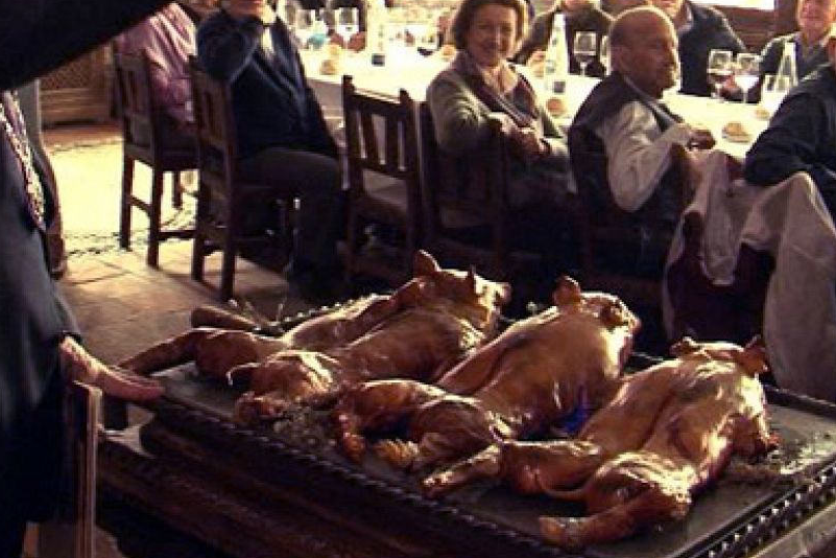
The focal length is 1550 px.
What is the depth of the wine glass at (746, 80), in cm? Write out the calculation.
Edge pixels: (748, 52), (745, 102)
Physical size ~ 17.5 cm
Apparent size = sqrt((748 - 745)**2 + (102 - 52)**2) = 50 px
Depth = focal length * physical size / apparent size = 1550 * 17.5 / 50 = 542.5 cm
